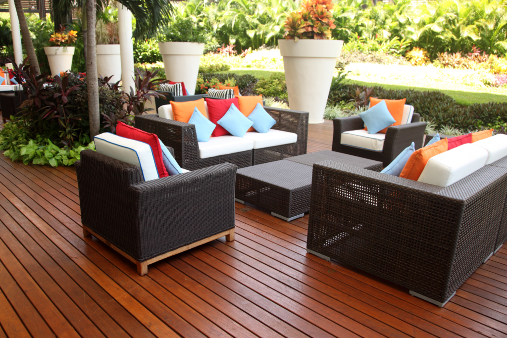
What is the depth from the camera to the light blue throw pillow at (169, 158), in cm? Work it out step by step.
Edge pixels: (158, 139), (182, 172)
Actual size across the line of sight ≈ 28.3 cm
Size in pixels = √((182 − 158)² + (172 − 139)²) = 41 px
Focal length ≈ 390 px
Depth = focal length × actual size ÷ size in pixels = 390 × 28.3 ÷ 41 = 269.2 cm
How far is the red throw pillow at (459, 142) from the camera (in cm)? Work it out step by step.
Edge pixels: (447, 144), (471, 137)
Actual size across the line of sight ≈ 17.0 cm
Size in pixels = √((471 − 447)² + (144 − 137)²) = 25 px
Depth = focal length × actual size ÷ size in pixels = 390 × 17.0 ÷ 25 = 265.2 cm
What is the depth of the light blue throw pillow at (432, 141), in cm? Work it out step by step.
Edge pixels: (438, 132), (426, 146)
Actual size across the line of sight ≈ 13.3 cm
Size in pixels = √((438 − 426)² + (146 − 132)²) = 18 px
Depth = focal length × actual size ÷ size in pixels = 390 × 13.3 ÷ 18 = 288.2 cm
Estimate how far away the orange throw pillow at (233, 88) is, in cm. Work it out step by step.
Edge pixels: (219, 88), (238, 89)
Actual size across the line of sight ≈ 29.2 cm
Size in pixels = √((238 − 219)² + (89 − 88)²) = 19 px
Depth = focal length × actual size ÷ size in pixels = 390 × 29.2 ÷ 19 = 599.4 cm
